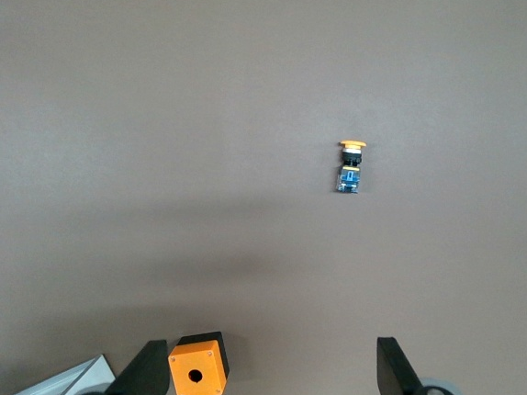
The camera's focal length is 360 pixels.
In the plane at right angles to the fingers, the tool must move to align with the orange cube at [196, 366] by 5.5 inches to the left and 8.5 inches down.
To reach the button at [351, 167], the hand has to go right.
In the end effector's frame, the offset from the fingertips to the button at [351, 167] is 3.8 inches to the right, 3.5 inches up and 14.9 inches forward.
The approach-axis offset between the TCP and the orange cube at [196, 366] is 14.2 inches.
